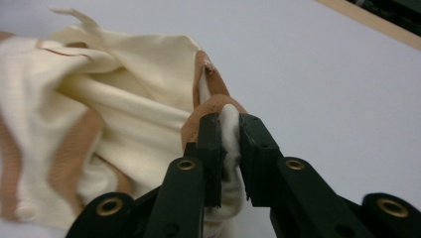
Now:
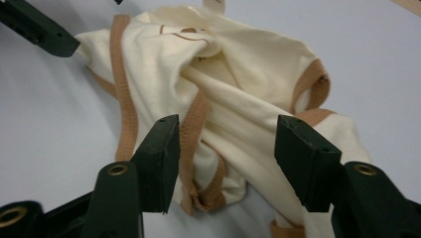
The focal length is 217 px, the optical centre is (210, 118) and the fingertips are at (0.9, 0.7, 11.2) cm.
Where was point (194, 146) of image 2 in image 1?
[77, 174]
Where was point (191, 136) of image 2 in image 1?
[71, 163]
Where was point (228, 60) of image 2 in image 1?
[134, 75]
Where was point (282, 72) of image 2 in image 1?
[185, 76]
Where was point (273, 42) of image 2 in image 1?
[159, 44]
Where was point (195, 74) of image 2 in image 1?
[89, 93]
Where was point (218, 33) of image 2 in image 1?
[111, 47]
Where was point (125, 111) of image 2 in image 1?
[3, 140]
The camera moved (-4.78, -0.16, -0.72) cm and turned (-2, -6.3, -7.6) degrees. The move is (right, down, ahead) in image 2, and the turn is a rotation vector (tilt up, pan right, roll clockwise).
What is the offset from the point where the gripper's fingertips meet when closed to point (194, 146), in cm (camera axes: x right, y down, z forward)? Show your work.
Match in image 1: (77, 174)
Lens distortion: small
Corrected for the turn = (77, 174) rotated by (2, 6.3, 7.6) degrees = (103, 148)
Shift in x = 103 - 194 = -91 px
Pixels from centre = 103 - 210 = -107 px
Depth = (focal length * move right - pixels from centre * move ahead) / shift = (217 * (-4.78) - (-107) * (-0.72)) / (-91) = (-1037.26 - 77.04) / (-91) = -1114.3 / (-91) = 12.2 cm
Right of the camera = (x - centre x) * depth / focal length = (194 - 210) * 12.2 / 217 = -0.9 cm
Down from the camera = (y - centre y) * depth / focal length = (146 - 118) * 12.2 / 217 = 1.6 cm
From the fingertips = (right, down, depth) - fingertips = (-0.9, 1.6, 12.2) - (0.9, 0.7, 11.2) = (-1.8, 0.9, 1.0) cm
Would the fingertips close on that exact spot? maybe
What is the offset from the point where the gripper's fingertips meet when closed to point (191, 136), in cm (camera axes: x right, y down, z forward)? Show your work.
Match in image 1: (71, 163)
Lens distortion: small
Corrected for the turn = (71, 163) rotated by (2, 6.3, 7.6) degrees = (99, 137)
Shift in x = 99 - 191 = -92 px
Pixels from centre = 99 - 210 = -111 px
Depth = (focal length * move right - pixels from centre * move ahead) / shift = (217 * (-4.78) - (-111) * (-0.72)) / (-92) = (-1037.26 - 79.92) / (-92) = -1117.18 / (-92) = 12.1 cm
Right of the camera = (x - centre x) * depth / focal length = (191 - 210) * 12.1 / 217 = -1.1 cm
Down from the camera = (y - centre y) * depth / focal length = (136 - 118) * 12.1 / 217 = 1.0 cm
From the fingertips = (right, down, depth) - fingertips = (-1.1, 1.0, 12.1) - (0.9, 0.7, 11.2) = (-2.0, 0.3, 0.9) cm
Would the fingertips close on that exact spot? maybe
